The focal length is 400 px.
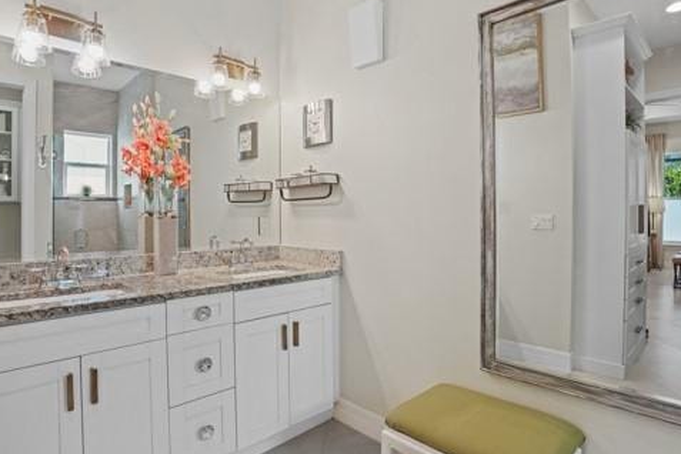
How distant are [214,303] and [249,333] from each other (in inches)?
9.7

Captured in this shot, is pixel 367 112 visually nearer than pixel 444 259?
No

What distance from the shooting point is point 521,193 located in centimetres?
164

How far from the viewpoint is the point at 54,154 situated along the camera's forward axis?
6.80 ft

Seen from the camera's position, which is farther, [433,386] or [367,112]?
[367,112]

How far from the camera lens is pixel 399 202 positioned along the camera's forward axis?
2121 millimetres

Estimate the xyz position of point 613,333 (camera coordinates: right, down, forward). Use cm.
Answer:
(100, 39, 144)

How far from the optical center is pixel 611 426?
1.42 metres

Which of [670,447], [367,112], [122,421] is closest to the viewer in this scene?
[670,447]

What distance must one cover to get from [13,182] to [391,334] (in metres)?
1.98

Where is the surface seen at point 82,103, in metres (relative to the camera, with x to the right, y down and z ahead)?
(-1.33, -0.64, 2.14)

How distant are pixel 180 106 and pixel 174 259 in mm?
907

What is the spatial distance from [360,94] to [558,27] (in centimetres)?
107

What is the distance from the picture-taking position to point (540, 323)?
1.62 m

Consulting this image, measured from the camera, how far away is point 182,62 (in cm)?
244

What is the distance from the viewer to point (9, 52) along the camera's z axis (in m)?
1.92

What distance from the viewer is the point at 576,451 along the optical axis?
139cm

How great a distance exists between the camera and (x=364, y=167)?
7.56 ft

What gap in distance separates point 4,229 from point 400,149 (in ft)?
6.24

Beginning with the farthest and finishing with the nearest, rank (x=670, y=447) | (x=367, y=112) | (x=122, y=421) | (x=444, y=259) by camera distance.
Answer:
1. (x=367, y=112)
2. (x=444, y=259)
3. (x=122, y=421)
4. (x=670, y=447)

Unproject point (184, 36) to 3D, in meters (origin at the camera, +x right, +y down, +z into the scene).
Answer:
(-0.92, -1.14, 2.44)

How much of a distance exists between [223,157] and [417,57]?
1379 mm

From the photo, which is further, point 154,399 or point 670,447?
point 154,399
